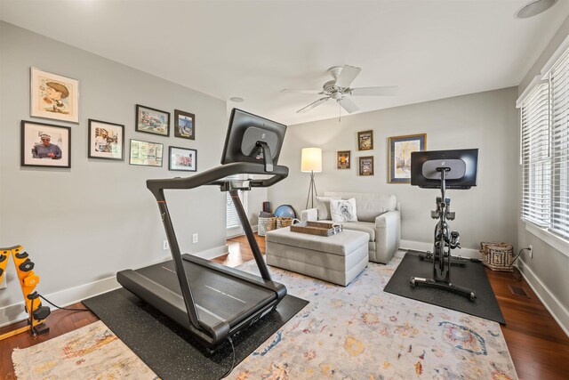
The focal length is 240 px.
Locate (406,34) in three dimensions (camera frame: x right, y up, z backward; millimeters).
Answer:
(1082, 1377, -2100)

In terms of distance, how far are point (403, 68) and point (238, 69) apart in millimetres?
1902

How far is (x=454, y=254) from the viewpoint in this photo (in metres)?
3.65

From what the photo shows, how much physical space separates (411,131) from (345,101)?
5.23 ft

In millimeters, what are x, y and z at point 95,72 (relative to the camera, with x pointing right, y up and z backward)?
(-1953, 1213, -2453)

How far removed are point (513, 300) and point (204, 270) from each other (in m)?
3.13

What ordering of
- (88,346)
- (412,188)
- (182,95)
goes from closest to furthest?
(88,346) → (182,95) → (412,188)

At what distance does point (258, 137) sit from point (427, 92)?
10.2 ft

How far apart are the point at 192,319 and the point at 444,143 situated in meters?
4.11

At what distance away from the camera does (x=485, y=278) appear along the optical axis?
2799 mm

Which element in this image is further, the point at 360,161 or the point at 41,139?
the point at 360,161

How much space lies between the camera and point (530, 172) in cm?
278

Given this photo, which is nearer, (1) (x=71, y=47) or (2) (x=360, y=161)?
(1) (x=71, y=47)

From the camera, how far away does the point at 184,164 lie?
329 cm

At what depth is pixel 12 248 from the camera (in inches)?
71.8

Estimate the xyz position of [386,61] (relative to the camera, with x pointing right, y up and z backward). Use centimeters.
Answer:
(111, 139, -258)

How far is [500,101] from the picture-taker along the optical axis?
11.0ft

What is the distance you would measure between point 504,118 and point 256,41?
3.54 metres

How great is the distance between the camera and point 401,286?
2.59m

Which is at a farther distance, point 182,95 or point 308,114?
point 308,114

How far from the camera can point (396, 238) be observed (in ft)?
12.4

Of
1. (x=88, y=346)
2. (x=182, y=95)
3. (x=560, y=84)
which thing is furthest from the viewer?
(x=182, y=95)

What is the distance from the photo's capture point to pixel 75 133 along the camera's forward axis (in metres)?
2.32
